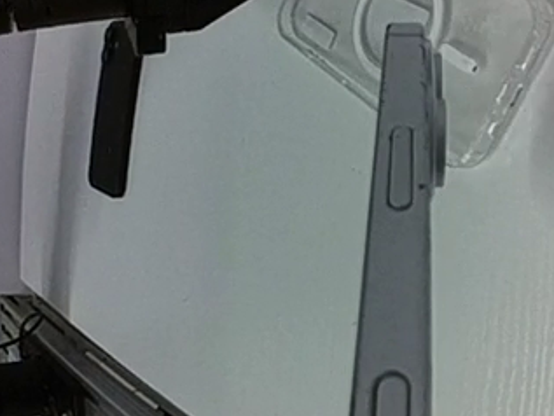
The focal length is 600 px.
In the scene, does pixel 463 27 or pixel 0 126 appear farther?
pixel 0 126

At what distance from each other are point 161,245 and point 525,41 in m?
0.299

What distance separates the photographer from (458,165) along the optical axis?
0.234m

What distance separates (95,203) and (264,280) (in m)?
0.261

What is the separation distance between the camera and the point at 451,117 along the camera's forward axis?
0.779ft

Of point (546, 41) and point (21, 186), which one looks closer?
point (546, 41)

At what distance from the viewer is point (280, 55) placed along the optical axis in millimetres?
326

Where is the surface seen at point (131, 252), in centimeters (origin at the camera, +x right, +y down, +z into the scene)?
(-11.6, 3.5, 47.3)

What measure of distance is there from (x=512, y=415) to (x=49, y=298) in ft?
1.854

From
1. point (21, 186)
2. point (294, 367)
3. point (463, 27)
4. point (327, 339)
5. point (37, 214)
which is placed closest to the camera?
point (463, 27)

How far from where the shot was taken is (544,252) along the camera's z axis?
20.4 centimetres

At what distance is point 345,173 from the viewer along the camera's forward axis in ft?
0.936

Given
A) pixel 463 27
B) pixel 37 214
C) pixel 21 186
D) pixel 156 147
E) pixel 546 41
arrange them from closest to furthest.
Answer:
1. pixel 546 41
2. pixel 463 27
3. pixel 156 147
4. pixel 37 214
5. pixel 21 186

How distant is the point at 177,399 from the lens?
421 mm

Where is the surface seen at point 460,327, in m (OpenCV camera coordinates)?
(0.074, 0.049, 0.233)

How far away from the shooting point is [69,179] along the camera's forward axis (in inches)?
23.55

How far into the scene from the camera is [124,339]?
49.0cm

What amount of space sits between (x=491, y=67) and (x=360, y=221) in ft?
0.311

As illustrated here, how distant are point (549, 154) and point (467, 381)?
9.8 centimetres

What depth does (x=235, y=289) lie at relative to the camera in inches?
14.11

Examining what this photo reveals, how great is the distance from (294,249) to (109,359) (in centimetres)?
28.7

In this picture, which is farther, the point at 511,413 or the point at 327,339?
the point at 327,339

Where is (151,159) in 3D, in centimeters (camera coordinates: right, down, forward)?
(-9.5, -3.6, 44.8)
